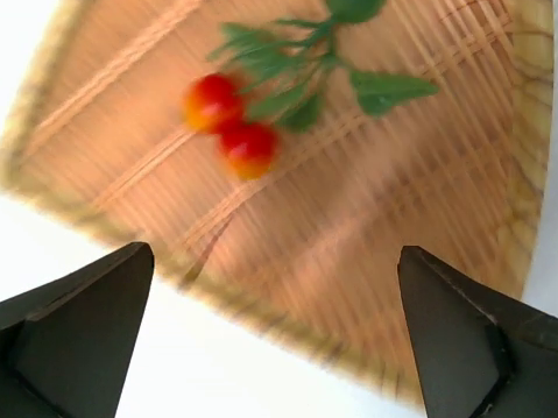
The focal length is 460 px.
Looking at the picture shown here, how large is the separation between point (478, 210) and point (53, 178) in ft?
0.597

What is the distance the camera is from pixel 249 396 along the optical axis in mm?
292

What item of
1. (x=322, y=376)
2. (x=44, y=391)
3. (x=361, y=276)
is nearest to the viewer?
(x=44, y=391)

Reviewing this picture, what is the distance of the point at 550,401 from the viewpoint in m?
0.062

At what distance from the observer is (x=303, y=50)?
173mm

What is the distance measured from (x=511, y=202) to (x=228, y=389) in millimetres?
209

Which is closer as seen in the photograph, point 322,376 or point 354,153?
point 354,153

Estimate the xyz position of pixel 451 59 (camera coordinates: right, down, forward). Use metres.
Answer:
(0.062, -0.054, 0.163)

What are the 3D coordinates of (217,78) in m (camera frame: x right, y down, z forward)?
(-0.024, -0.051, 0.179)

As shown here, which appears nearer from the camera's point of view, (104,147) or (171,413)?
(104,147)

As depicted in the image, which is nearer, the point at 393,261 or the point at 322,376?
the point at 393,261

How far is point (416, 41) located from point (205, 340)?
0.202 metres

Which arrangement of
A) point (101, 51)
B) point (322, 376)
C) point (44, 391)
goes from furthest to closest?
point (322, 376) → point (101, 51) → point (44, 391)

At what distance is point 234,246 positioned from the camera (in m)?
0.214

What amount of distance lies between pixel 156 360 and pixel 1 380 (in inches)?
9.02

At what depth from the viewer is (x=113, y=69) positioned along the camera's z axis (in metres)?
0.185

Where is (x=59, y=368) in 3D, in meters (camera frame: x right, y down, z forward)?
(-0.045, 0.032, 0.094)

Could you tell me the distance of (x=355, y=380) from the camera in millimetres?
214

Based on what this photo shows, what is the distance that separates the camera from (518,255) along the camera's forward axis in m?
0.172

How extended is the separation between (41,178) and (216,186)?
0.259 ft

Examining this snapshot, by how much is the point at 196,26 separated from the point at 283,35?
0.034 m

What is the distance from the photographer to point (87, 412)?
107 millimetres

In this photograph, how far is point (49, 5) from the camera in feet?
0.648
